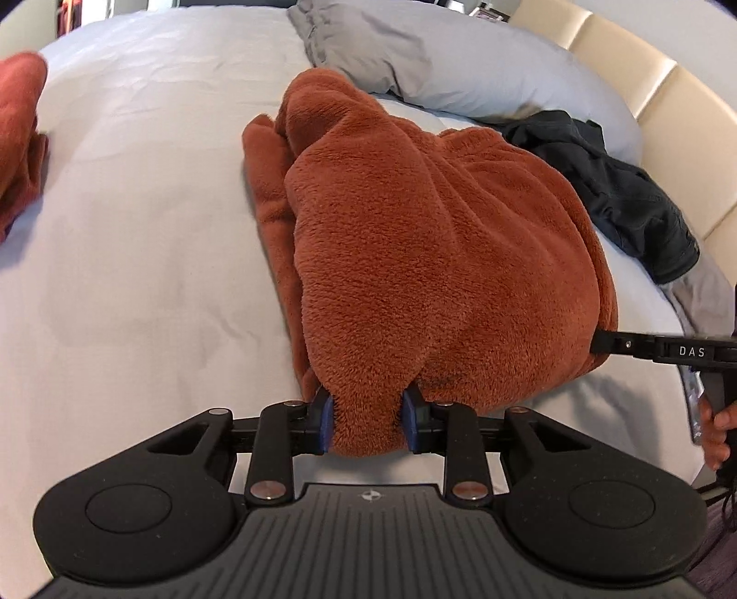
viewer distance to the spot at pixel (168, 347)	18.8 centimetres
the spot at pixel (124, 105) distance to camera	30.9 centimetres
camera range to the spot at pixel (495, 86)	52.4 centimetres
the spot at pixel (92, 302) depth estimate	18.0 centimetres
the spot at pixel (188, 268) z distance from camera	22.1 centimetres
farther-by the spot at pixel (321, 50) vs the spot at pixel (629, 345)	31.3 centimetres
